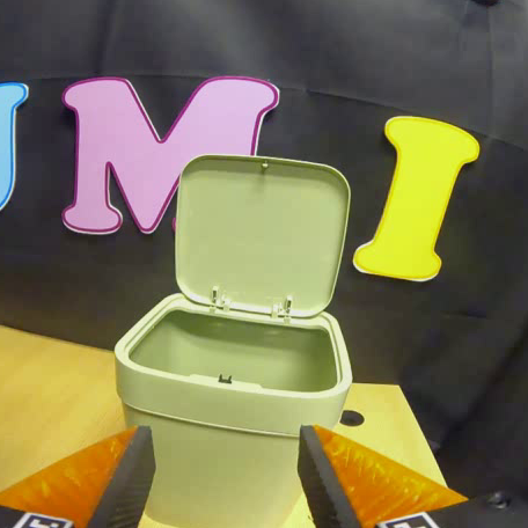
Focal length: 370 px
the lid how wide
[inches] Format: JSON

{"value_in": 7.8}

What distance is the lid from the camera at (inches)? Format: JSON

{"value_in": 16.5}

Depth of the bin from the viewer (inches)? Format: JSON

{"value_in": 10.5}

